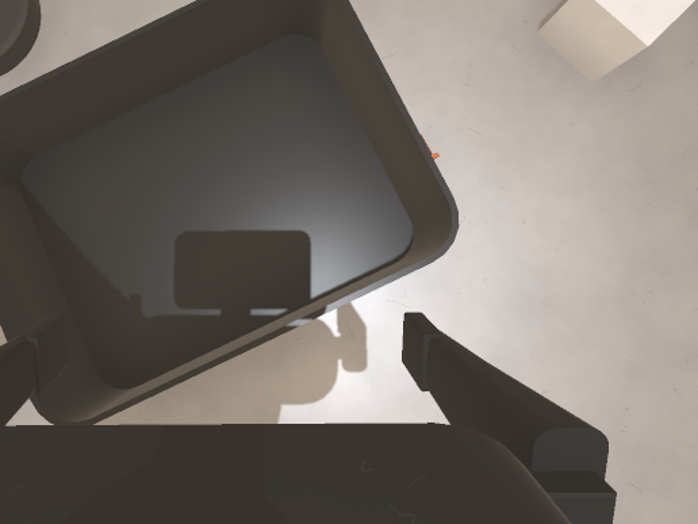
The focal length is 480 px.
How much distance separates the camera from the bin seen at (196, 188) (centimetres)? About 30.1 cm
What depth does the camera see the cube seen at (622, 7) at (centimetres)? About 29.2 cm
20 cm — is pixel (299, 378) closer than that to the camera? No
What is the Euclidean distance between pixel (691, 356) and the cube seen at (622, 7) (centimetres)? About 21.1 cm
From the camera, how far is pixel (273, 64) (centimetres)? About 31.1 cm
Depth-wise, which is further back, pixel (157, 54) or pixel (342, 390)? Pixel (342, 390)
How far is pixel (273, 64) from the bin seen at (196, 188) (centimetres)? About 9.8 cm
